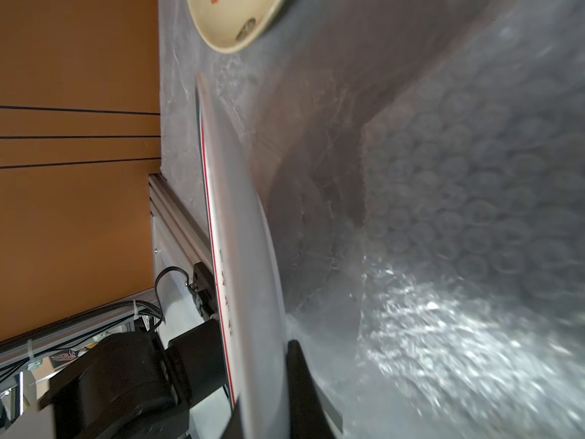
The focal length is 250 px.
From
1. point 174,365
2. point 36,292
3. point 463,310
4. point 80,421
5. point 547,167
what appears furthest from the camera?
point 36,292

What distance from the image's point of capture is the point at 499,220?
0.099 metres

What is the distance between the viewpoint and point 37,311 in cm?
42.0

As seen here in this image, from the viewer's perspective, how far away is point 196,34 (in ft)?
0.753

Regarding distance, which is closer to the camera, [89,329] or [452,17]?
[452,17]

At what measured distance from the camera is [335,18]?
0.130 meters

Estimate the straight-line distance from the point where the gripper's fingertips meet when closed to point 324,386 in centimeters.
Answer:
11.9

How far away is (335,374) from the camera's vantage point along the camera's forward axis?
0.586ft

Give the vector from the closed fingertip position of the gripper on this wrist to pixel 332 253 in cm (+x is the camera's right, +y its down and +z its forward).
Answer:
(3.0, -2.9, 6.4)

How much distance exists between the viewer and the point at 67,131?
1.079 ft

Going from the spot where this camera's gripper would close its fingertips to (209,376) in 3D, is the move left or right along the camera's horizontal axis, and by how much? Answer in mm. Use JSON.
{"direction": "left", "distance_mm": 77}

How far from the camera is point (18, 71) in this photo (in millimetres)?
272

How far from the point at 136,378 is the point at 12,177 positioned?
1.101 feet

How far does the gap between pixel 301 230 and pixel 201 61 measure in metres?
0.188

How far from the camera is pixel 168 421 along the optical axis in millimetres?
199

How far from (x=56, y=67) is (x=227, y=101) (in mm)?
268

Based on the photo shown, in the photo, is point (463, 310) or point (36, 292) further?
point (36, 292)

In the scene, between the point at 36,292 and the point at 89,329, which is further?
the point at 89,329

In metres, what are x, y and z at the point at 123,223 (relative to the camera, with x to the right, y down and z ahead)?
(-0.319, 0.006, 0.446)

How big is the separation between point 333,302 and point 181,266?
0.300m

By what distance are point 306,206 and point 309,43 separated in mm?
91

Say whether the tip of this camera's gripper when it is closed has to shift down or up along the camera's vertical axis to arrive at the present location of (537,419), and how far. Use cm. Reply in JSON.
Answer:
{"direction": "down", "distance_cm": 2.3}

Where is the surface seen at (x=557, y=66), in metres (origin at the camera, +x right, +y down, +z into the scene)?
(0.083, -0.045, 0.082)

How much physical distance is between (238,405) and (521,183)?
0.115 meters

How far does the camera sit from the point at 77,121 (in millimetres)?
331

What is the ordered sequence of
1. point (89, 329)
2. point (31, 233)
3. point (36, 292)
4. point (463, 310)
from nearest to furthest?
point (463, 310), point (31, 233), point (36, 292), point (89, 329)

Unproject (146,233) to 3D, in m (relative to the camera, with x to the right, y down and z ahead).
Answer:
(-0.300, 0.027, 0.488)
